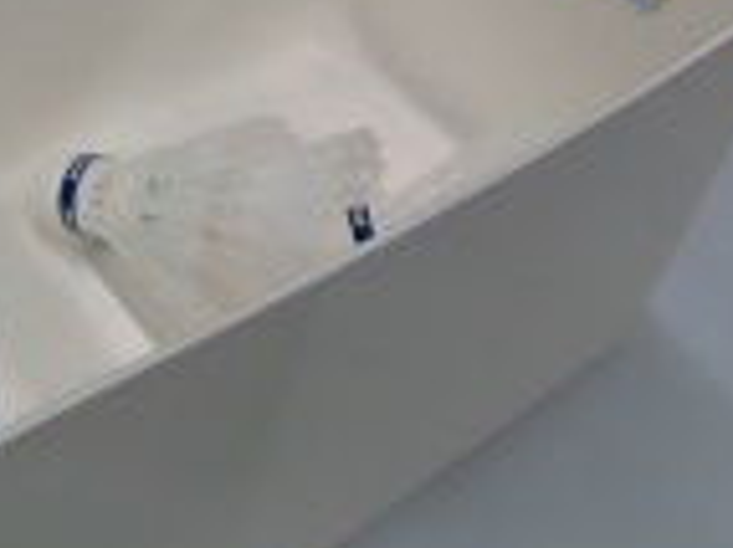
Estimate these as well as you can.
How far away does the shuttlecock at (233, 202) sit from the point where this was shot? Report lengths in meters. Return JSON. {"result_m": 0.301}
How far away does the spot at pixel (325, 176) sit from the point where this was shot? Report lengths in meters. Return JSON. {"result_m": 0.304}
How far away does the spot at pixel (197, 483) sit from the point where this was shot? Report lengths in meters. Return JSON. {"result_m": 0.200}
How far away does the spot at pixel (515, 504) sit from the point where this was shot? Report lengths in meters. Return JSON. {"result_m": 0.311}
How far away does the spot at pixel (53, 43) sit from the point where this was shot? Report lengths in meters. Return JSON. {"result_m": 0.338}
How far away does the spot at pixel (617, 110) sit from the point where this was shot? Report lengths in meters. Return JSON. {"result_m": 0.198}
